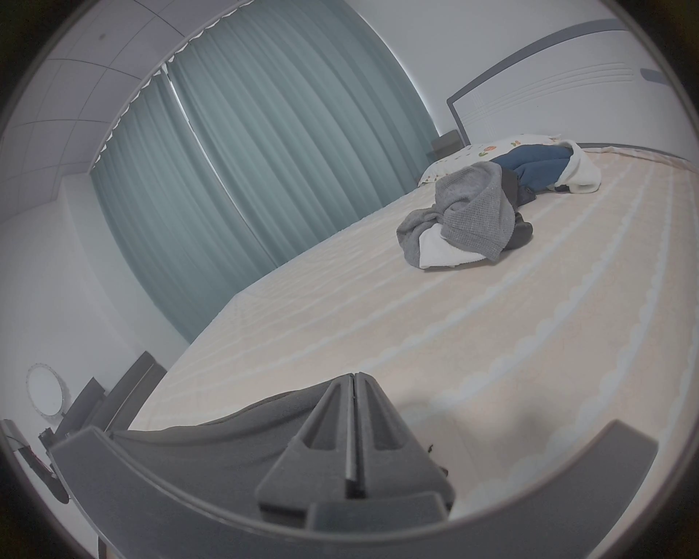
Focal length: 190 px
1. Depth reading at the spot at (323, 145)?
Approximately 120.3 centimeters
2. How far does the spot at (453, 418) lie from the point of view of this shot?
Approximately 11.3 centimeters
3. Please tell me the depth of the spot at (302, 171) as seen from the camera.
Approximately 127.3 centimeters
4. Guess how far the spot at (509, 181) is from the lens.
Approximately 26.0 centimeters
5. Does the spot at (470, 402) or the spot at (200, 194) sit farther from the camera?
The spot at (200, 194)
6. Calculate the distance from the spot at (470, 402) to the spot at (302, 171).
Approximately 153.0 centimeters
